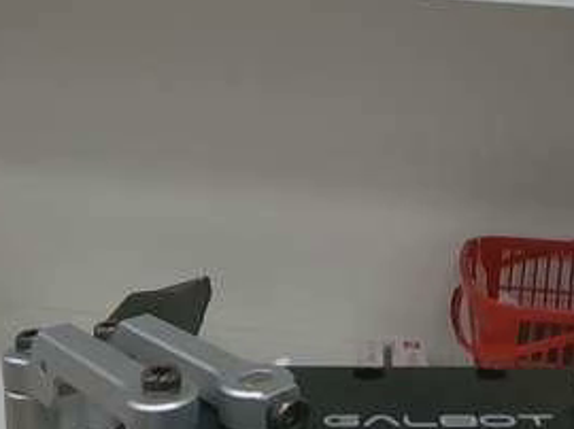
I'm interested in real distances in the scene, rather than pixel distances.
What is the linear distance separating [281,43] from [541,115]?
236 millimetres

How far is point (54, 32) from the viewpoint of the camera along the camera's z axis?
2.491 ft

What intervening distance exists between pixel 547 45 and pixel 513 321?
0.251 m

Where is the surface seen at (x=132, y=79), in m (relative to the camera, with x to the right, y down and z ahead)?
(-0.138, -0.123, 0.758)

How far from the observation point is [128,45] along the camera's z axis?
29.54 inches

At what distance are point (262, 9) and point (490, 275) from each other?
306 millimetres

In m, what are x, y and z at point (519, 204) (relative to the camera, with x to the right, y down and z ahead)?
(0.206, -0.008, 0.728)

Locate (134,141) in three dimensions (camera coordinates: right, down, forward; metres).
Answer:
(-0.138, -0.068, 0.774)

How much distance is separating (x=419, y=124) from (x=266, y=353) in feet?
0.804

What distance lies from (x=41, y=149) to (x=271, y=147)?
8.47 inches

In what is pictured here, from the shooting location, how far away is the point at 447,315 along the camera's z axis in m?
0.765

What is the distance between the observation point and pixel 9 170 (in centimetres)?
80.3

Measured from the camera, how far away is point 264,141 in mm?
753

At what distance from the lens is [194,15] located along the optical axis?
733mm

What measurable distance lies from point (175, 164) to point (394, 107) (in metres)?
0.207

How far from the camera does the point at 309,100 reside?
2.414 ft

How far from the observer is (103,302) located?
2.697 ft

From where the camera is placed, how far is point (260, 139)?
0.753 meters
